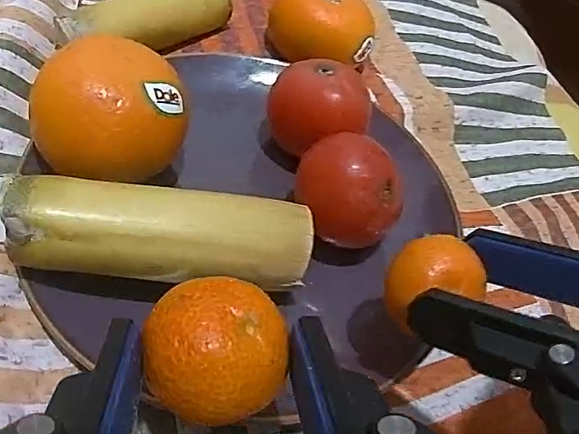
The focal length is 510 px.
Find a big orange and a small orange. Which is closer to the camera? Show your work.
Big orange: pixel (315, 20), depth ≈ 26.6 cm
Small orange: pixel (215, 335), depth ≈ 10.9 cm
Comparison: 10.9 < 26.6
Answer: small orange
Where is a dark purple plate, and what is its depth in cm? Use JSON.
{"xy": [228, 153], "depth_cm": 24.0}
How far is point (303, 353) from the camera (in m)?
0.10
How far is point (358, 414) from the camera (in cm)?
8.2
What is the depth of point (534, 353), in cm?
10.7
